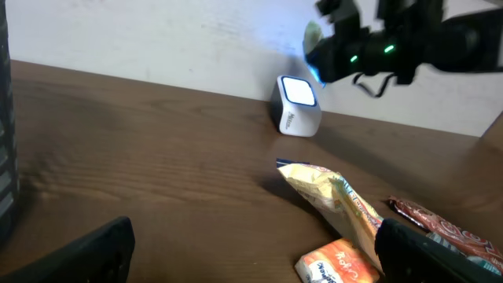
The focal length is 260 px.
To be in line with the red snack bar @ (474, 246), the fingertips should slide 314mm right.
The red snack bar @ (474, 246) sits 359mm from the camera.
In the eye-in-hand camera, the up/down gap between the gripper's aim and the red snack bar @ (474, 246) is 219mm down.
